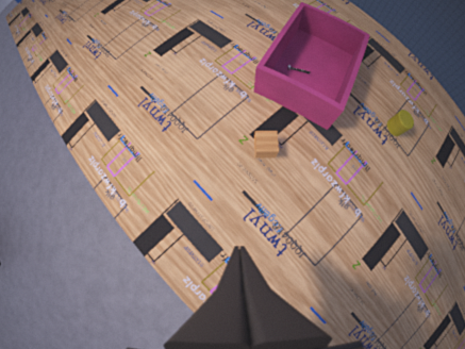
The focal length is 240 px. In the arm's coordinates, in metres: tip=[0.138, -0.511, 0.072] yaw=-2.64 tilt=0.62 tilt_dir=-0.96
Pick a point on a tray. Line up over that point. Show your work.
Tray: at (315, 54)
Spot straight below the gripper: (239, 240)
Gap right in the image ≈ 0.104 m
Gap up in the image ≈ 0.236 m
Image right, in the arm's axes = (cos(yaw), sin(yaw)) = (cos(-2.64), sin(-2.64)) = (-0.877, -0.481)
Image up, in the arm's axes = (-sin(yaw), cos(yaw)) = (0.481, -0.877)
Move = gap right × image right + gap up × image up = 0.104 × (-0.877, -0.481) + 0.236 × (0.481, -0.877) = (0.022, -0.257) m
Target = tip + move = (0.138, -0.511) + (0.022, -0.257) = (0.160, -0.768) m
Length of the move = √(0.022² + (-0.257)²) = 0.258 m
Lined up to begin with (within 0.02 m)? 0.258 ≥ 0.02, so no
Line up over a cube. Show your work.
Cube: at (266, 144)
Spot straight below the gripper: (239, 240)
Gap right in the image ≈ 0.027 m
Gap up in the image ≈ 0.096 m
Image right, in the arm's axes = (cos(yaw), sin(yaw)) = (cos(-2.64), sin(-2.64)) = (-0.877, -0.481)
Image up, in the arm's axes = (-sin(yaw), cos(yaw)) = (0.481, -0.877)
Move = gap right × image right + gap up × image up = 0.027 × (-0.877, -0.481) + 0.096 × (0.481, -0.877) = (0.022, -0.097) m
Target = tip + move = (0.138, -0.511) + (0.022, -0.097) = (0.160, -0.608) m
Length of the move = √(0.022² + (-0.097)²) = 0.099 m
Lined up to begin with (within 0.02 m)? 0.099 ≥ 0.02, so no
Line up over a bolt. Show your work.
Bolt: at (297, 69)
Spot straight below the gripper: (239, 240)
Gap right in the image ≈ 0.074 m
Gap up in the image ≈ 0.204 m
Image right, in the arm's axes = (cos(yaw), sin(yaw)) = (cos(-2.64), sin(-2.64)) = (-0.877, -0.481)
Image up, in the arm's axes = (-sin(yaw), cos(yaw)) = (0.481, -0.877)
Move = gap right × image right + gap up × image up = 0.074 × (-0.877, -0.481) + 0.204 × (0.481, -0.877) = (0.033, -0.215) m
Target = tip + move = (0.138, -0.511) + (0.033, -0.215) = (0.171, -0.726) m
Length of the move = √(0.033² + (-0.215)²) = 0.218 m
Lined up to begin with (within 0.02 m)? 0.218 ≥ 0.02, so no
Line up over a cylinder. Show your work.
Cylinder: at (400, 122)
Spot straight below the gripper: (239, 240)
Gap right in the image ≈ 0.194 m
Gap up in the image ≈ 0.131 m
Image right, in the arm's axes = (cos(yaw), sin(yaw)) = (cos(-2.64), sin(-2.64)) = (-0.877, -0.481)
Image up, in the arm's axes = (-sin(yaw), cos(yaw)) = (0.481, -0.877)
Move = gap right × image right + gap up × image up = 0.194 × (-0.877, -0.481) + 0.131 × (0.481, -0.877) = (-0.107, -0.208) m
Target = tip + move = (0.138, -0.511) + (-0.107, -0.208) = (0.031, -0.719) m
Length of the move = √((-0.107)² + (-0.208)²) = 0.234 m
Lined up to begin with (within 0.02 m)? 0.234 ≥ 0.02, so no
